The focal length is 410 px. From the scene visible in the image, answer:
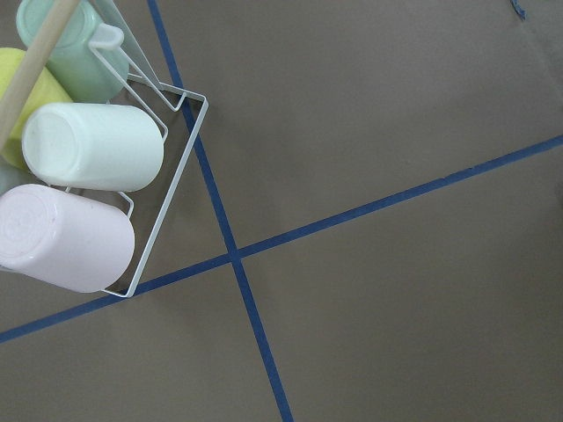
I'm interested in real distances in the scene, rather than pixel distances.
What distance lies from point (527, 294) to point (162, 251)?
370 millimetres

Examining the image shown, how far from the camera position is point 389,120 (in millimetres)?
447

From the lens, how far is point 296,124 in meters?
0.448

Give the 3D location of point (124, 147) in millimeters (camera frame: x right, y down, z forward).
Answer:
(-119, -50, 310)

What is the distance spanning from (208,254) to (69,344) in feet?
0.527

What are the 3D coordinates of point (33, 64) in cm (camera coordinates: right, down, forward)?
(-17.1, -10.3, 28.1)

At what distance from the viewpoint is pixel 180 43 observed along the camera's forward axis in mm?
472

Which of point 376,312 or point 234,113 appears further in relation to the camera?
point 234,113

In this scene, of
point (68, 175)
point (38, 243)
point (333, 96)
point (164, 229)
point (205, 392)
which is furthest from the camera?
point (333, 96)

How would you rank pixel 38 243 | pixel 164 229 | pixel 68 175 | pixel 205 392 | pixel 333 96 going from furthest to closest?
pixel 333 96 > pixel 164 229 > pixel 205 392 > pixel 68 175 > pixel 38 243

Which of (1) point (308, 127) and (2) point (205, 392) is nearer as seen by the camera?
(2) point (205, 392)

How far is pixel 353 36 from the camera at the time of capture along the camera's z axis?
0.469 meters

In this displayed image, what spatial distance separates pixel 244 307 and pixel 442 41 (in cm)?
36.9

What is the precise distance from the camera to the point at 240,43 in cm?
47.0

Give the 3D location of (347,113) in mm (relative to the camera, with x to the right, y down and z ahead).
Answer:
(72, -110, 450)

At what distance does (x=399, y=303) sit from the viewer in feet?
1.332

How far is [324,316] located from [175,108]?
0.897 feet

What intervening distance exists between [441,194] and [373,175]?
0.239 ft

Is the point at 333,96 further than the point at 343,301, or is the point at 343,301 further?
the point at 333,96

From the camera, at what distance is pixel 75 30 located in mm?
302

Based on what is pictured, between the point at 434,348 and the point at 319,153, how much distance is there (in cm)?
22.7

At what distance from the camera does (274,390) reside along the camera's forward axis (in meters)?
0.392

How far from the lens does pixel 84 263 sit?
0.292 m
